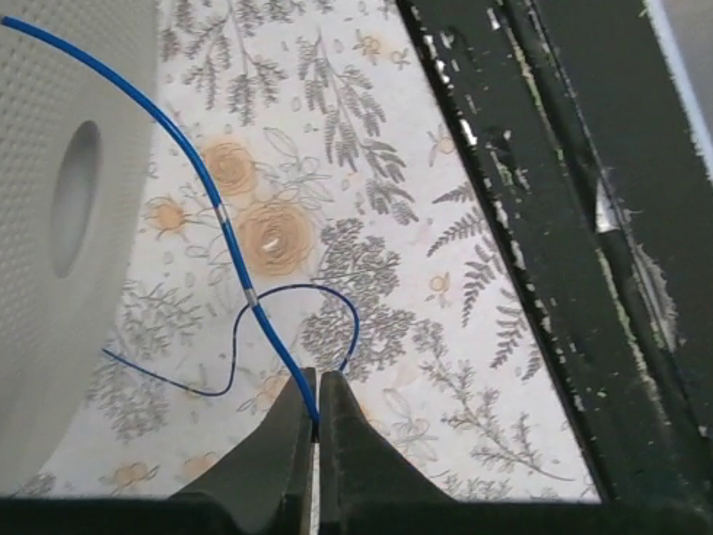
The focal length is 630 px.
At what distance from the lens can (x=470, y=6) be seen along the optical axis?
0.338 metres

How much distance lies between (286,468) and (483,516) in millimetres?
57

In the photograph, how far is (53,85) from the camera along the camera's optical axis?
0.507 feet

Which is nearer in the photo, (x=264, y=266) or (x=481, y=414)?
(x=264, y=266)

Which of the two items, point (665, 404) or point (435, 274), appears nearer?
point (435, 274)

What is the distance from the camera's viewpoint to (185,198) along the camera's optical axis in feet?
1.041

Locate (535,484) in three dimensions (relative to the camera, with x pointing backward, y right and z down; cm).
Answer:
(-35.3, 10.1, 12.4)

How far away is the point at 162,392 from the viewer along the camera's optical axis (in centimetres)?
31.8

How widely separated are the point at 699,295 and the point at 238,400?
264mm

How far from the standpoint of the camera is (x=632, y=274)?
0.358m

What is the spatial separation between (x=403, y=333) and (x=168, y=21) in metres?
0.199

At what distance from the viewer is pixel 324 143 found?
1.077 ft

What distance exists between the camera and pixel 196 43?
0.316 m

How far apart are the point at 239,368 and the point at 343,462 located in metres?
0.245

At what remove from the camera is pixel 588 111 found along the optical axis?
348 millimetres

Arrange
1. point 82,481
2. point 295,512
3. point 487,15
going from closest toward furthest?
point 295,512 < point 82,481 < point 487,15

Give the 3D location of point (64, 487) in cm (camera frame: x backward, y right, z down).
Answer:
(-31.1, -15.1, 11.4)
